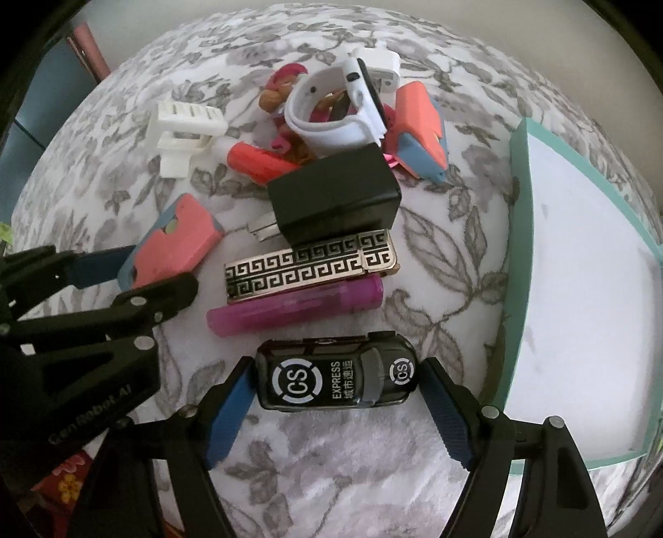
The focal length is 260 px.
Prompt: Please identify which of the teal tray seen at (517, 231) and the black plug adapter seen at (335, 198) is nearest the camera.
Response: the black plug adapter

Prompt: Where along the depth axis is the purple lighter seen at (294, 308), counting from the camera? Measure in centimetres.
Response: 10.7 cm

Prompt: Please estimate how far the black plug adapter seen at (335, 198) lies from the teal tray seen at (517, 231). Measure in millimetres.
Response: 106 mm

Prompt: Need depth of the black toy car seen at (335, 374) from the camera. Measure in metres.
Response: 0.091 m

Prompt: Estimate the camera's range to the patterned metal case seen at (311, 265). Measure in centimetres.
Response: 11.1 cm

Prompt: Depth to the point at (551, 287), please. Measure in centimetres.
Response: 11.9 cm

